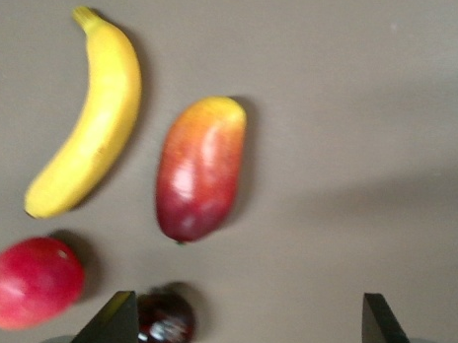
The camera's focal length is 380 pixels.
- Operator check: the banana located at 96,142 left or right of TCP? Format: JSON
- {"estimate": "left"}
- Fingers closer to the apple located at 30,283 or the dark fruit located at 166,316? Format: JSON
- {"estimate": "dark fruit"}
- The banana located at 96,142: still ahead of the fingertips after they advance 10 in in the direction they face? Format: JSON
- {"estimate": false}
